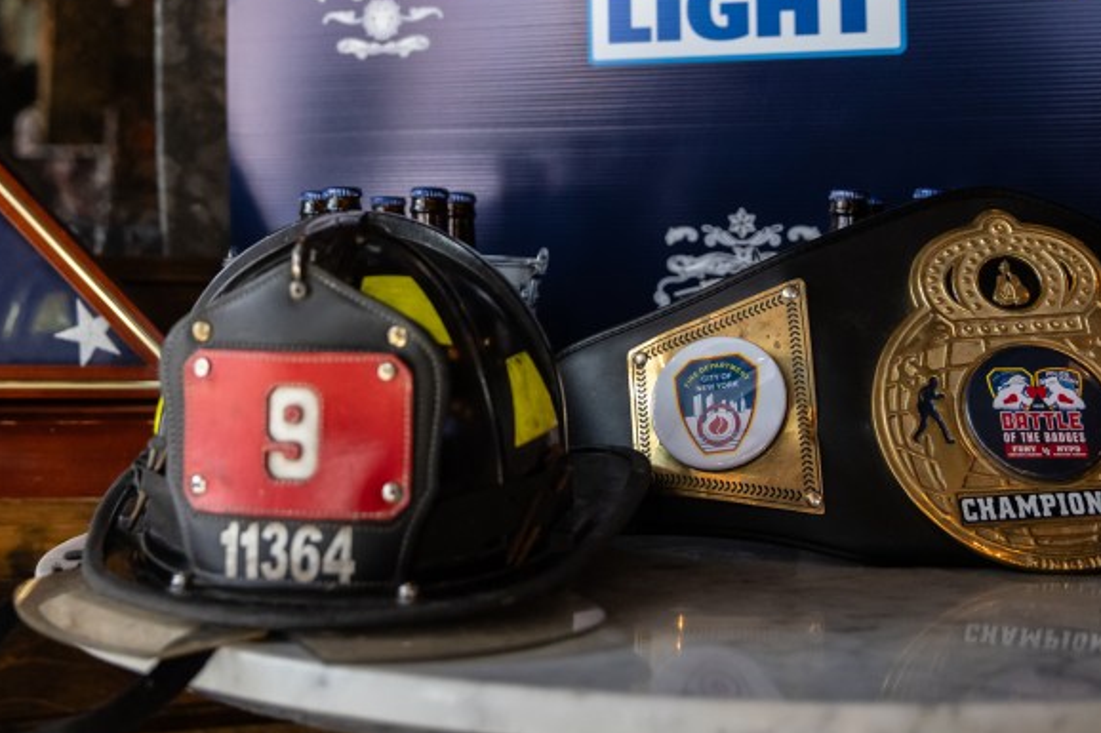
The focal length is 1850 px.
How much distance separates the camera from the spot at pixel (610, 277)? 142.1 centimeters.
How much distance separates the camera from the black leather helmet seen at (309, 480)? 89.5 centimeters.
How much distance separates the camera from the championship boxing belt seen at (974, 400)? 110.3 centimeters.
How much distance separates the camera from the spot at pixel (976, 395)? 110.3 centimeters.
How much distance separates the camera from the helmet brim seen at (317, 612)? 87.5 centimeters.
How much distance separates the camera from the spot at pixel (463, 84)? 148.8 centimeters.
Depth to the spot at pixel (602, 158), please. 143.5 centimeters.
